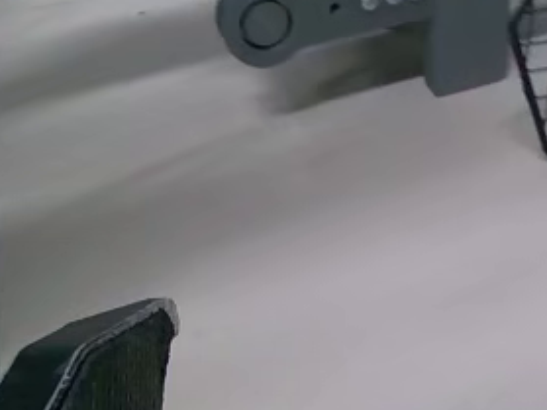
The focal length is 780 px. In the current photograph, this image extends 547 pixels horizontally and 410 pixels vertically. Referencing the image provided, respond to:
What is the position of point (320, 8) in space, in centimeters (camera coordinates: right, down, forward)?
(2.1, -8.1, 33.3)

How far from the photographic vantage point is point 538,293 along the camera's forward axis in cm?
26.1

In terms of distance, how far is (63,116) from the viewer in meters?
0.416

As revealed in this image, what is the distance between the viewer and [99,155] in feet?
1.243

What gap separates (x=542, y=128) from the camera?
0.320 metres

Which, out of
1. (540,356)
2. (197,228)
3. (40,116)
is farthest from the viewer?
(40,116)

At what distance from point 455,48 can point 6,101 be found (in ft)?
0.789

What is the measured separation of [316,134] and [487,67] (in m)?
0.089

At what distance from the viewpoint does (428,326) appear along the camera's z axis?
0.255 metres

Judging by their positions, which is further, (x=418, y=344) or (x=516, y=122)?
(x=516, y=122)

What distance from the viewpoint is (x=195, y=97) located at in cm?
40.8

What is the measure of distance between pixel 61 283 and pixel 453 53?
7.82 inches

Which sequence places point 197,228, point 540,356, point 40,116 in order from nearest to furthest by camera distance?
point 540,356 → point 197,228 → point 40,116

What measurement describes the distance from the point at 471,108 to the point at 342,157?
0.226ft

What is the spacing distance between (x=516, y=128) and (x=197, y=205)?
0.145 meters

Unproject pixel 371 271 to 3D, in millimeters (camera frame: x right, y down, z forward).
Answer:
(36, 24, 282)

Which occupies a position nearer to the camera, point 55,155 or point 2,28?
point 55,155

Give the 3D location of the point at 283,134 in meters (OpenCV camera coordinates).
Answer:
(0.006, -0.032, 0.368)

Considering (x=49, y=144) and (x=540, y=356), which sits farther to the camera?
(x=49, y=144)

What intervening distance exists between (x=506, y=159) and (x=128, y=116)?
0.189 meters

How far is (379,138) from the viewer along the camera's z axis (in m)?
0.353

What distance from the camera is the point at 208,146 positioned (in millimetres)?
370

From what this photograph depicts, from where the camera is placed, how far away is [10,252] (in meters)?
0.329
